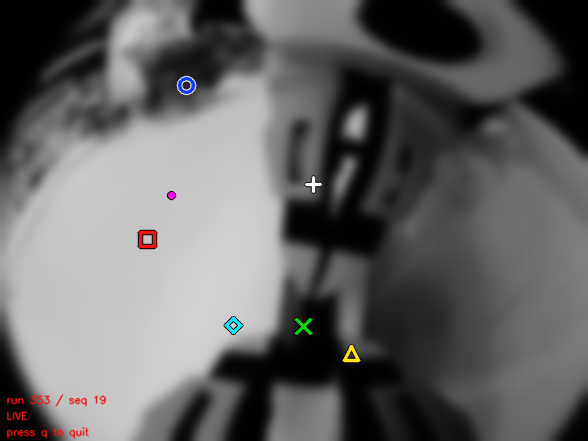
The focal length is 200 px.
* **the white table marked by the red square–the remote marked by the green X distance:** 17 centimetres
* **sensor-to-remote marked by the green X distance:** 10 centimetres
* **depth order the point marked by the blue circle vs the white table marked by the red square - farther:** the point marked by the blue circle
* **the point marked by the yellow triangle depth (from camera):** 8 centimetres
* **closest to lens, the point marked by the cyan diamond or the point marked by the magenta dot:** the point marked by the cyan diamond
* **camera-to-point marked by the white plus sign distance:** 8 centimetres
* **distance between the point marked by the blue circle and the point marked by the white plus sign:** 55 centimetres
